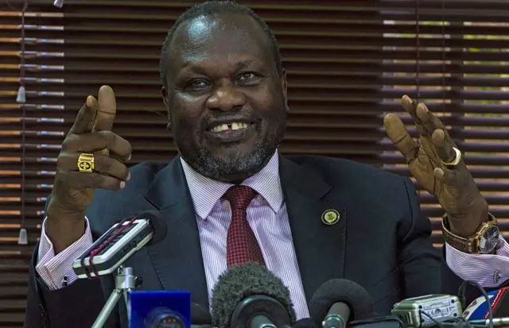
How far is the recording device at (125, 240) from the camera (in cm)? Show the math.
Edges: (75, 273), (162, 216)
True size ≈ 10.9 cm
Size in the image = sqrt((162 - 75)^2 + (273 - 216)^2) = 104 px
Focal length ≈ 2060 px
Depth = focal length * true size / size in the image = 2060 * 10.9 / 104 = 215.9 cm
